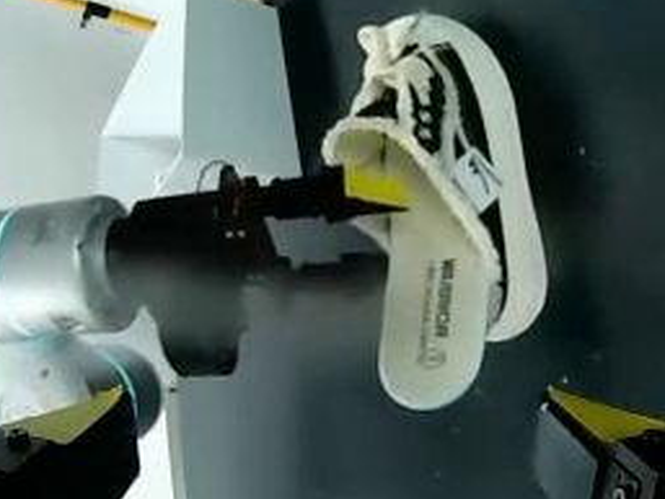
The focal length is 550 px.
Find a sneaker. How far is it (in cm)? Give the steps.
Location: (430, 120)
Edges: (364, 227), (527, 185)
Apparent size = sqrt((527 - 364)**2 + (227 - 185)**2) = 168 px
Actual size ~ 10.9 cm
Distance = focal length * actual size / apparent size = 550 * 10.9 / 168 = 35.7 cm
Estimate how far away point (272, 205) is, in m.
0.333
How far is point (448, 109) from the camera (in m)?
0.350
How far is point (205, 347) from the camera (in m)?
0.307
